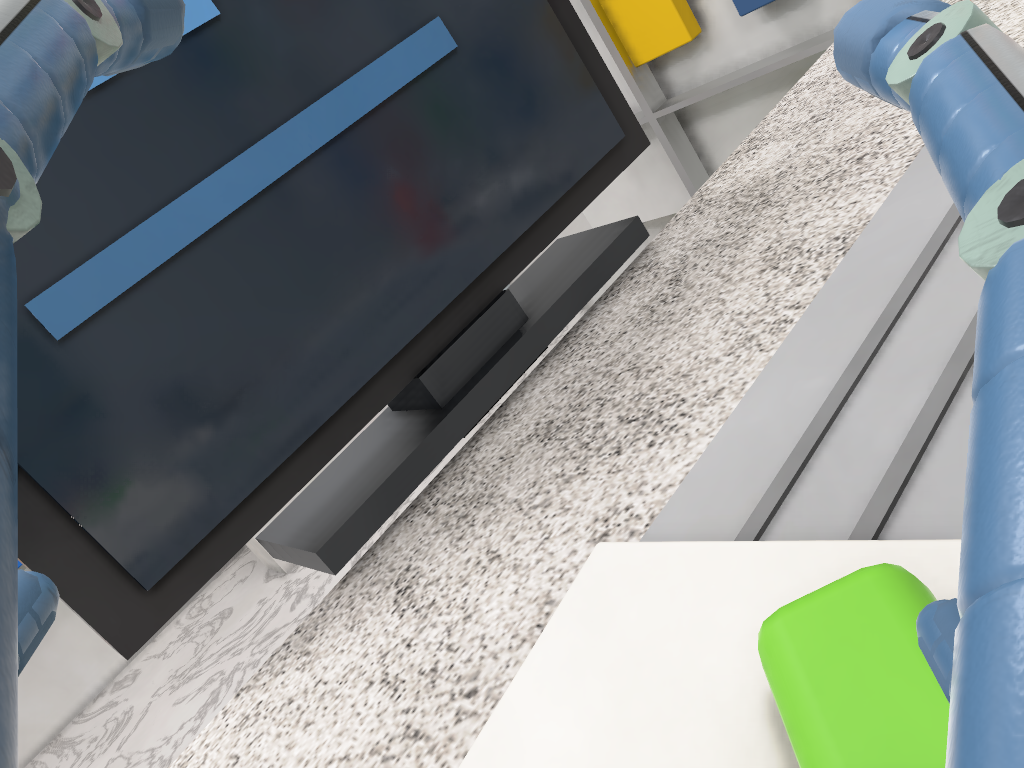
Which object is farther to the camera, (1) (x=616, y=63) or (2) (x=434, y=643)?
(1) (x=616, y=63)

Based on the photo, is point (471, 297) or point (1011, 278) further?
point (471, 297)

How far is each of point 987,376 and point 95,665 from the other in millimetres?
3881

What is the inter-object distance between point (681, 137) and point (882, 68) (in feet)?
8.71

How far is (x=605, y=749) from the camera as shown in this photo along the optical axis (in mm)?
338

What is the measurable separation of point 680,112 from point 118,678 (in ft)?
9.61

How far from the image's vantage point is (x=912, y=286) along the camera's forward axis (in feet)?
1.62

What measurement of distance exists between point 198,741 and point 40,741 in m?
3.26

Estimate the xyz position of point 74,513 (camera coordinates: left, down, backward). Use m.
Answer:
(0.295, 0.087, -0.594)

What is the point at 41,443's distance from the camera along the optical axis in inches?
23.02

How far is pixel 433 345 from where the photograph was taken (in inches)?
30.83

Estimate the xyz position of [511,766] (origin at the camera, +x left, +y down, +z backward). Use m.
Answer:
(0.000, 0.156, -0.359)

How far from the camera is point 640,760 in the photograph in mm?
324

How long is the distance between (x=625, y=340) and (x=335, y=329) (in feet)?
0.80

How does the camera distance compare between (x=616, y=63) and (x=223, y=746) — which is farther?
(x=616, y=63)

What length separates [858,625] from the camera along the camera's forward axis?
0.27 meters

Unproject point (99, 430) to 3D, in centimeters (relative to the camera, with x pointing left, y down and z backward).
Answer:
(28.4, 3.2, -60.6)

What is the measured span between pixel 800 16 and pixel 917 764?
233.3 centimetres

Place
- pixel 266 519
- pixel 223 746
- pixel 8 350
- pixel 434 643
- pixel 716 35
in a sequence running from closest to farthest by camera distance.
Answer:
pixel 8 350, pixel 434 643, pixel 223 746, pixel 266 519, pixel 716 35

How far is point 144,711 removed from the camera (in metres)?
3.04

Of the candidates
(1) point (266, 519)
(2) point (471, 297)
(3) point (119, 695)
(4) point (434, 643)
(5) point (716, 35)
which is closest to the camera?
(4) point (434, 643)

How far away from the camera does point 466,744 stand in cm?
45.5

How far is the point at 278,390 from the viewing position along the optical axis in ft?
2.24
